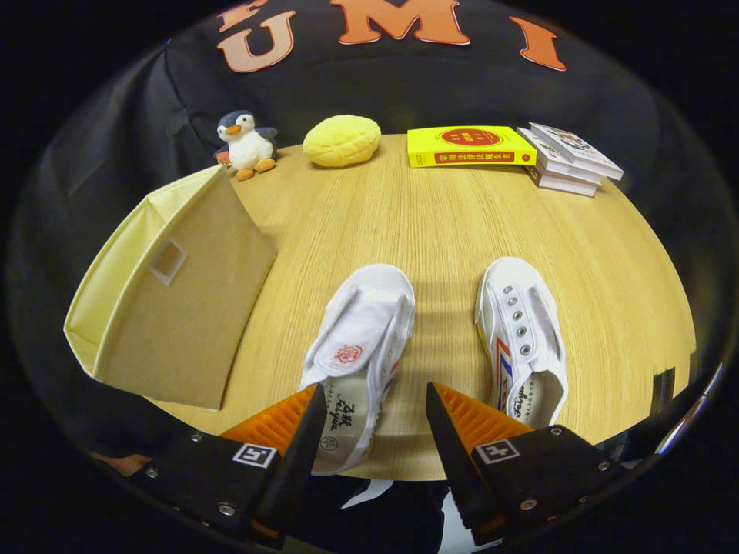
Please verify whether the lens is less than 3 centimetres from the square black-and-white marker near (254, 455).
No.
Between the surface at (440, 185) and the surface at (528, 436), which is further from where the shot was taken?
The surface at (440, 185).
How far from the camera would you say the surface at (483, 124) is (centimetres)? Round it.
54 centimetres.
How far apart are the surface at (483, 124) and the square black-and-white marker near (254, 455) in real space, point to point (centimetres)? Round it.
83 centimetres.
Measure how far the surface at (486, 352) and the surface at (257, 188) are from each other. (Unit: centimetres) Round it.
58 centimetres.
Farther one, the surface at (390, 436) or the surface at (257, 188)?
The surface at (257, 188).
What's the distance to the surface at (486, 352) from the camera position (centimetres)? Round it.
22 centimetres.
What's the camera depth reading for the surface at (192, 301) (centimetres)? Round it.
20 centimetres.
